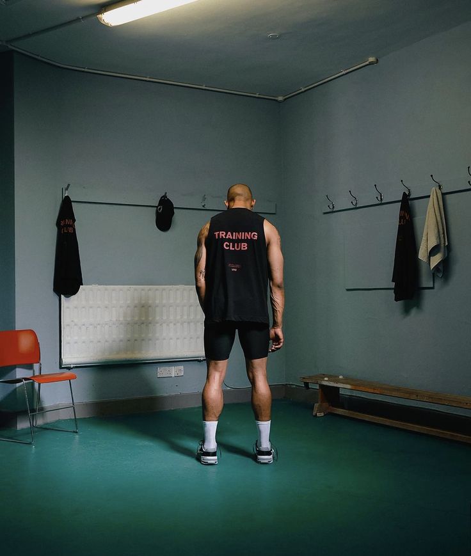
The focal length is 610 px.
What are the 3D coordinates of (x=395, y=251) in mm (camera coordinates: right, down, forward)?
(1312, -216, 5055)

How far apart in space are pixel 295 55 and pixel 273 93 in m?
1.02

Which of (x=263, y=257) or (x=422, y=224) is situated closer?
(x=263, y=257)

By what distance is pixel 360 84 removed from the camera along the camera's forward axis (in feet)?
18.0

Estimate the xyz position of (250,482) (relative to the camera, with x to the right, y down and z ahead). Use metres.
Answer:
(0.08, 1.14, 3.42)

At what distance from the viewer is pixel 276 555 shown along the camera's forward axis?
2.46 meters

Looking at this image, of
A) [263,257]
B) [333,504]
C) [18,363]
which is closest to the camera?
[333,504]

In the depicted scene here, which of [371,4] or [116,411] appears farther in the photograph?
[116,411]

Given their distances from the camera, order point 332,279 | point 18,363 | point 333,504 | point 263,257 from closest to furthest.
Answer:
point 333,504
point 263,257
point 18,363
point 332,279

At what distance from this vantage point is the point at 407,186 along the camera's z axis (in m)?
5.02

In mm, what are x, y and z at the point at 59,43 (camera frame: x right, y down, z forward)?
(-1407, -1869, 4906)

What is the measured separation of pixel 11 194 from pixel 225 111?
2.29 metres

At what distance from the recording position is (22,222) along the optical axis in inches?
200

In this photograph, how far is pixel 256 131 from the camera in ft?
20.8

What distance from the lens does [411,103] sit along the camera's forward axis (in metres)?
5.00

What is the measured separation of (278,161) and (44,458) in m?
3.84

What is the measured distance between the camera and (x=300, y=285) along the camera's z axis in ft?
20.3

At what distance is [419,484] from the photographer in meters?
3.40

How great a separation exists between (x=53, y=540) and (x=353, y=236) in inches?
149

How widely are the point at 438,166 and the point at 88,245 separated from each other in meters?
3.02

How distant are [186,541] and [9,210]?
11.3 feet

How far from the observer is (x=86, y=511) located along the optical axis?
2.98 meters
